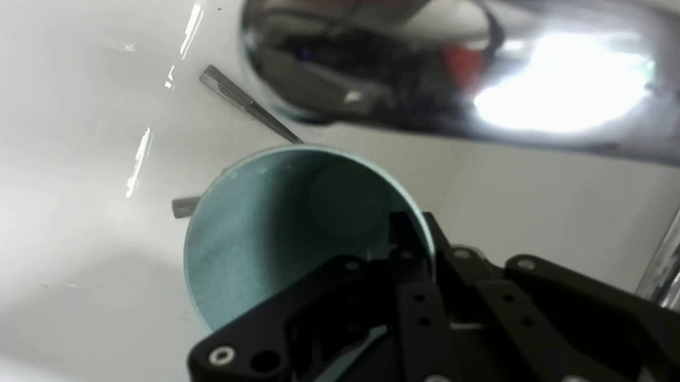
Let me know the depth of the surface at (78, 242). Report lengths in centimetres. 34.9
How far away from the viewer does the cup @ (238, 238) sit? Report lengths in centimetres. 17.6
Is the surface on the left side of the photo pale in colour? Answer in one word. Yes
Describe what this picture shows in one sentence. A black gripper is at the rim of a pale blue-green cup in a white sink, with a shiny chrome tap above and two thin metal handles poking out from behind the cup.
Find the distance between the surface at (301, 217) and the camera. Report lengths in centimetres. 22.7
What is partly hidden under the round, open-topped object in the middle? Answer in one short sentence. Two thin metal handles are partly hidden under it.
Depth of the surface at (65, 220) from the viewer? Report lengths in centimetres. 35.2
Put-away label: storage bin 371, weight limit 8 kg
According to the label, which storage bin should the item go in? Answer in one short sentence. It should go in storage bin 371.
